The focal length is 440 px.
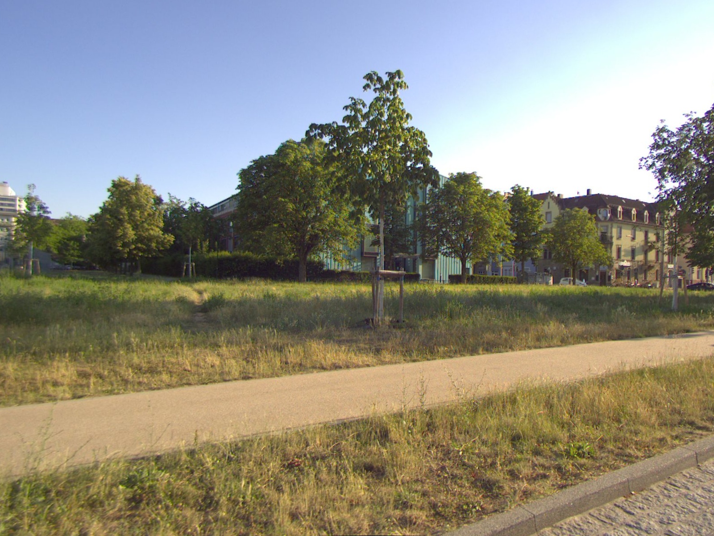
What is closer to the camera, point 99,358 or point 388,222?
point 99,358

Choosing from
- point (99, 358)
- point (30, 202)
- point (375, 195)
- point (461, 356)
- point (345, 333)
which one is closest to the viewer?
point (99, 358)

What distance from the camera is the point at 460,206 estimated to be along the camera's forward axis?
1538 inches

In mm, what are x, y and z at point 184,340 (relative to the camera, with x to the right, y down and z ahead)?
(-2746, 1112, 7128)

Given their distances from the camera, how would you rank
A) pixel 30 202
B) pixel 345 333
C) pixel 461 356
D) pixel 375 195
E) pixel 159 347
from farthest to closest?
1. pixel 30 202
2. pixel 375 195
3. pixel 345 333
4. pixel 461 356
5. pixel 159 347

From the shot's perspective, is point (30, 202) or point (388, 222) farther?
point (388, 222)

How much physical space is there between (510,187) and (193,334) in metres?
44.2

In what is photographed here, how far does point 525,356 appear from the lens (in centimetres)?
733

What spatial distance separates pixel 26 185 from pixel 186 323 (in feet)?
74.6

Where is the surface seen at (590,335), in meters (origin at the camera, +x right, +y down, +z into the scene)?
(5.10, 1.42, 9.38)

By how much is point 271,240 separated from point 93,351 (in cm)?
2358

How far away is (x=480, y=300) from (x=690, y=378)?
28.7 ft

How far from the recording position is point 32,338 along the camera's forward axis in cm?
664

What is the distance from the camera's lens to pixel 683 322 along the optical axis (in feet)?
38.2

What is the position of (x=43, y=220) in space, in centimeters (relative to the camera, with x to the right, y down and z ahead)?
(-1853, -268, 2684)

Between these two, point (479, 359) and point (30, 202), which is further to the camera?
point (30, 202)

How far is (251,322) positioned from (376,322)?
2.89m

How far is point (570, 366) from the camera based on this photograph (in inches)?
266

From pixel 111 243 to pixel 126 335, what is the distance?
3641 cm

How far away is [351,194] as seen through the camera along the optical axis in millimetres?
8008

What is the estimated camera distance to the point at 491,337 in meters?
8.38

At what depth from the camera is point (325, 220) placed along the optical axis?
30282 millimetres

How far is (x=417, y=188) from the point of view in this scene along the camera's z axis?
9.27 metres
